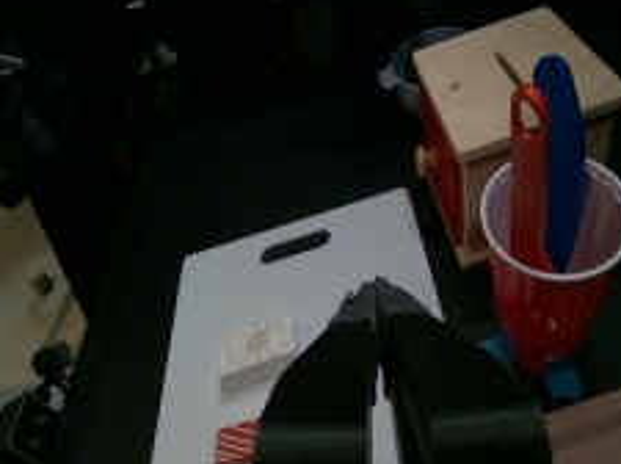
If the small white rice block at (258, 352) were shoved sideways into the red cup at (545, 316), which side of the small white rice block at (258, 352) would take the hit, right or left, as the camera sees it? Right
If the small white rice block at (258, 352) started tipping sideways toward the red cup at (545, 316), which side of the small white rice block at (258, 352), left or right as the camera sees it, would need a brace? Right
